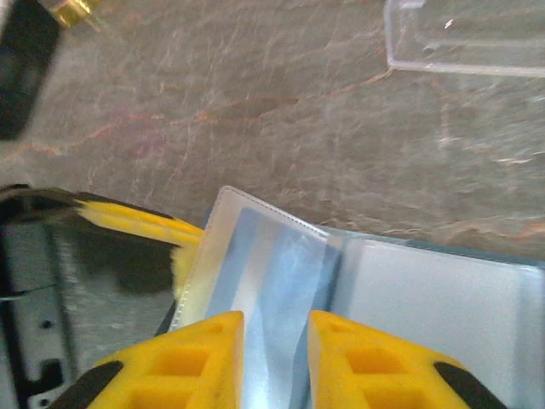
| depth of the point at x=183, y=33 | 27.5cm |
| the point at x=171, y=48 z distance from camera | 27.4cm |
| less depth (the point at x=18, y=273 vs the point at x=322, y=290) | the point at x=18, y=273 |
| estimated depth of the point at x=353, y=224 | 15.3cm |
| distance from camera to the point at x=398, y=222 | 14.5cm |
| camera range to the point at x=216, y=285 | 11.2cm |
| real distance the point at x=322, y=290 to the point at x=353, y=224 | 3.4cm |
